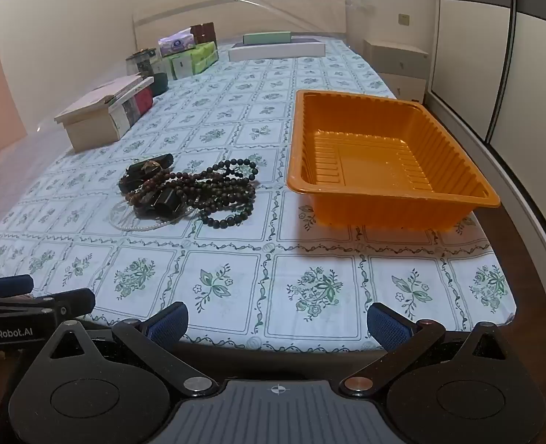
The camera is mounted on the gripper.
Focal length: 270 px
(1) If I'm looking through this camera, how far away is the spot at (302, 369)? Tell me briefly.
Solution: The spot at (302, 369) sits about 0.20 metres away.
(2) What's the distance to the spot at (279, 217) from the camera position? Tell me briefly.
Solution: Looks like 0.30 metres.
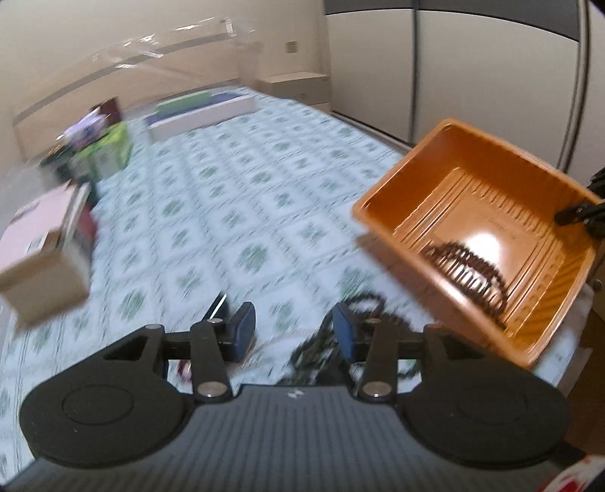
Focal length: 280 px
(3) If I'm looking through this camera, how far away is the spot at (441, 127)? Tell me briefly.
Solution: The spot at (441, 127) sits about 0.34 metres away.
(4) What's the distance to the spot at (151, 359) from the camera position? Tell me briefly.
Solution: Looks like 0.07 metres.
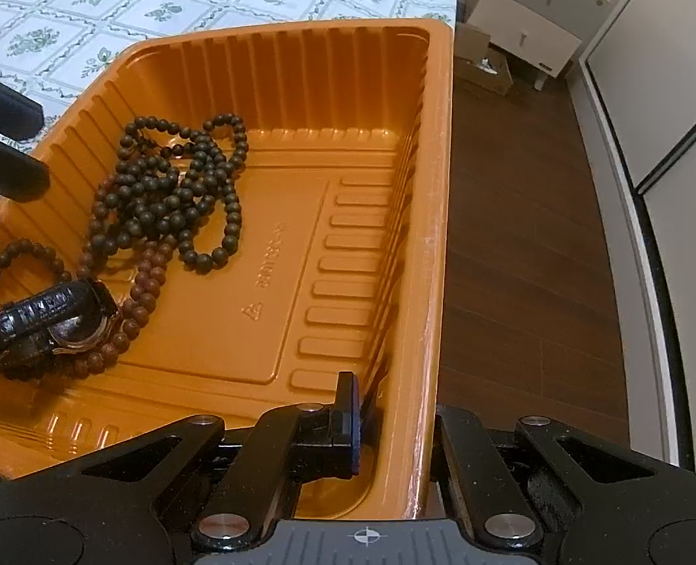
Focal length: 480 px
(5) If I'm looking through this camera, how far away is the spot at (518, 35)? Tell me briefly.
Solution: The spot at (518, 35) sits about 1.52 metres away.
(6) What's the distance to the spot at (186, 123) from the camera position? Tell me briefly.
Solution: Looks like 0.31 metres.
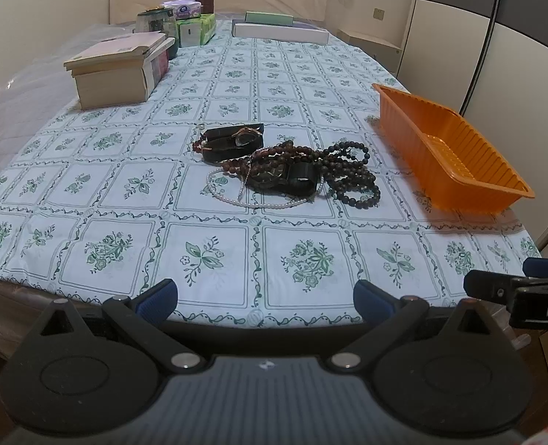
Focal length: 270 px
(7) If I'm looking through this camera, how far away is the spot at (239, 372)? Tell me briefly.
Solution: The spot at (239, 372) sits about 0.05 metres away.
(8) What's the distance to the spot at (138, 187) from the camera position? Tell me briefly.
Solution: Looks like 0.28 metres.
